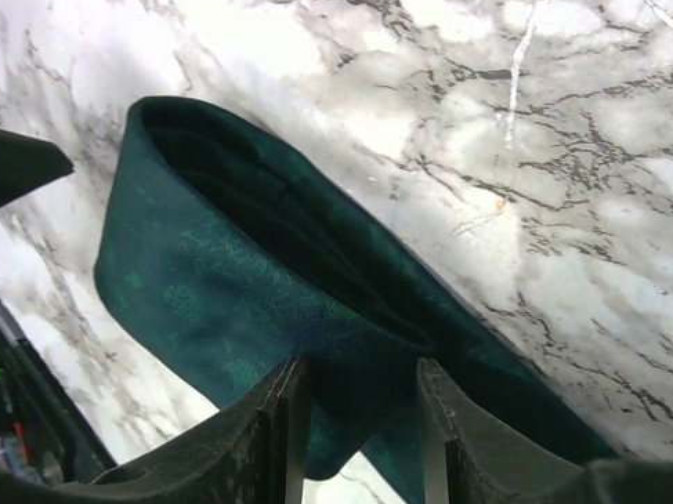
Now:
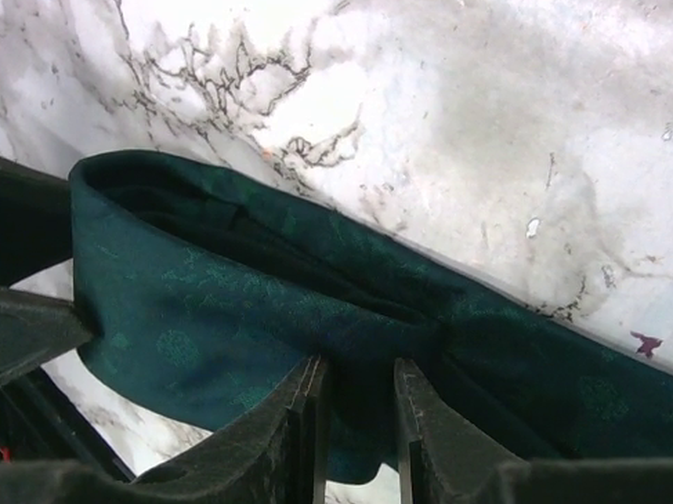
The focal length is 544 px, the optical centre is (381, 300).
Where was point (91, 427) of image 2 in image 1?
[76, 405]
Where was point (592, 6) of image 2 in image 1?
[297, 101]
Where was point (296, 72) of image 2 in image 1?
hidden
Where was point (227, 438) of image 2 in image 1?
on the gripper
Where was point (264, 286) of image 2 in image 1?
moved
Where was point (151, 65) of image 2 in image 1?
[89, 132]
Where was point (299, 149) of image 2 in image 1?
hidden
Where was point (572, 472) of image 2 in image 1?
on the gripper
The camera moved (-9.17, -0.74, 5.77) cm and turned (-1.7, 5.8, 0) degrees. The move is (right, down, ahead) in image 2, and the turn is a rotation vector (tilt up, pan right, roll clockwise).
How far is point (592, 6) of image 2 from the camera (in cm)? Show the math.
In image 1: (297, 101)
Lens distortion: small
With the camera's turn undone = (297, 101) rotated by (1.7, -5.8, 0) degrees = (238, 78)
Disparity in x = 238 - 592 = -354 px
Pixels from centre = 238 - 381 = -143 px
Depth = (focal length * move right - pixels from centre * move ahead) / disparity = (544 * (-9.17) - (-143) * 5.77) / (-354) = (-4988.48 - (-825.11)) / (-354) = -4163.37 / (-354) = 11.8 cm
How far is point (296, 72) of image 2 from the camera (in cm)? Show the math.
In image 1: hidden, so can't triangulate
Depth by eye ≈ 16.3 cm
